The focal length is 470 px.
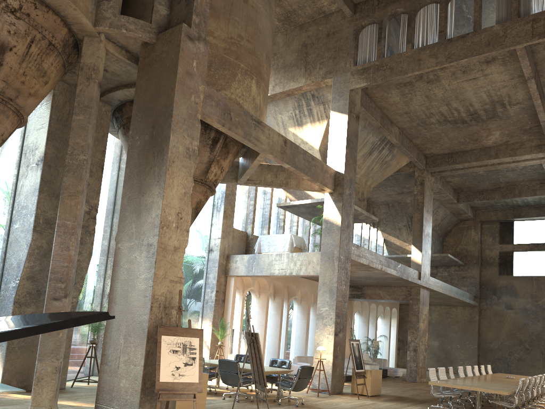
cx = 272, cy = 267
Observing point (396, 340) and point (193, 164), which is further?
point (396, 340)

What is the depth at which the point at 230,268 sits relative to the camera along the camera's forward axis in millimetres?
15998

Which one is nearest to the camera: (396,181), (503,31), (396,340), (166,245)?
(166,245)

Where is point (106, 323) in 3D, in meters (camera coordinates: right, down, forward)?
(-2.71, 0.91, 7.65)

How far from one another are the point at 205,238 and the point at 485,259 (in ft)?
121

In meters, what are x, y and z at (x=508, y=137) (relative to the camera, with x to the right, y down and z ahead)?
(8.72, -4.83, 17.28)

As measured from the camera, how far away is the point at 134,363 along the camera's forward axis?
23.2 feet

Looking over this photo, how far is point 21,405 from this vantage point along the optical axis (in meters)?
7.96

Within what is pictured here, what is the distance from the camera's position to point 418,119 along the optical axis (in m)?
16.5

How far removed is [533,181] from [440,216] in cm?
499

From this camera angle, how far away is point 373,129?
16959 mm

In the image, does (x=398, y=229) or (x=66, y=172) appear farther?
(x=398, y=229)

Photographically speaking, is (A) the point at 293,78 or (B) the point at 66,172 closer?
(B) the point at 66,172

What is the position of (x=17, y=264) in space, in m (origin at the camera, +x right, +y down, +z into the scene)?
(-5.09, -0.06, 9.32)

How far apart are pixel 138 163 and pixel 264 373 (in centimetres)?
418

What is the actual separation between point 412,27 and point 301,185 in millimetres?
5268

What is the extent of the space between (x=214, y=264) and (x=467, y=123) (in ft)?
33.3

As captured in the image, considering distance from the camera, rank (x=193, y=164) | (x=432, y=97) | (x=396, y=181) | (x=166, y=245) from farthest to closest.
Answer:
1. (x=396, y=181)
2. (x=432, y=97)
3. (x=193, y=164)
4. (x=166, y=245)

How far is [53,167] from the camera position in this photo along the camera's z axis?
952cm

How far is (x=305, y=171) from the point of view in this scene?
12.3 m

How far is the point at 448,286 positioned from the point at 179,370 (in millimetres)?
18445

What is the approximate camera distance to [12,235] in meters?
9.64

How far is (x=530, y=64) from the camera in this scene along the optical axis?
475 inches
